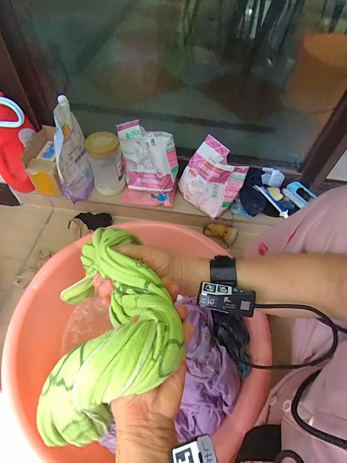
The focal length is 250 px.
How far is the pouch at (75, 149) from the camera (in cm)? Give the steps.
Endpoints: (58, 96), (82, 201)
Physical size ≈ 31.5 cm
Apparent size = √((82 - 58)² + (201 - 96)²) = 108 px
Distance from the camera = focal length × physical size / apparent size = 250 × 31.5 / 108 = 72.9 cm
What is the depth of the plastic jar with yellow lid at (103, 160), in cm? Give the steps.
Endpoints: (99, 132), (113, 196)
Physical size ≈ 20.3 cm
Apparent size = √((113 - 99)² + (196 - 132)²) = 66 px
Distance from the camera = focal length × physical size / apparent size = 250 × 20.3 / 66 = 76.9 cm
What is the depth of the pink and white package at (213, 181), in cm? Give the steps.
Endpoints: (228, 149), (190, 203)
Physical size ≈ 20.2 cm
Apparent size = √((228 - 190)² + (203 - 149)²) = 66 px
Distance from the camera = focal length × physical size / apparent size = 250 × 20.2 / 66 = 76.5 cm
